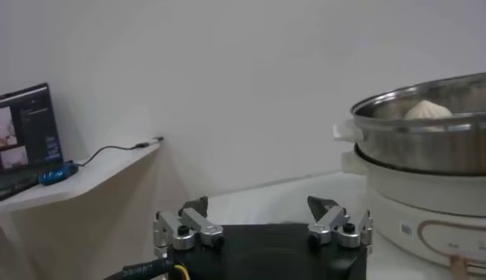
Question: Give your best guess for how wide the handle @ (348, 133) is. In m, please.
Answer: 0.045 m

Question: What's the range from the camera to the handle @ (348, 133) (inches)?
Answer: 16.4 in

